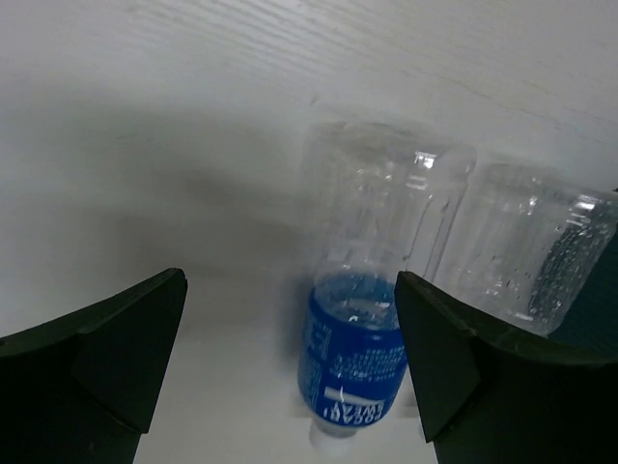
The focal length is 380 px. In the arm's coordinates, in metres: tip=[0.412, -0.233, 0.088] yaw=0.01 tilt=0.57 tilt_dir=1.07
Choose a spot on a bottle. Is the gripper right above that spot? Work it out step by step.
Bottle: at (391, 198)
Where the gripper would land: (255, 220)
Gap right in the picture: about 0.081 m
Gap up in the picture: about 0.006 m
Picture right, in the arm's axes = (cos(yaw), sin(yaw)) = (cos(0.01), sin(0.01)) = (1.000, 0.010)
Picture up, in the arm's axes = (-sin(yaw), cos(yaw)) = (-0.010, 1.000)
Move = gap right * picture right + gap up * picture up = 0.081 * (1.000, 0.010) + 0.006 * (-0.010, 1.000) = (0.081, 0.007) m
New position = tip + move = (0.412, -0.233) + (0.081, 0.007) = (0.493, -0.226) m
Distance to move = sqrt(0.081^2 + 0.007^2) = 0.081 m
Lined up (within 0.02 m)? 0.081 >= 0.02, so no
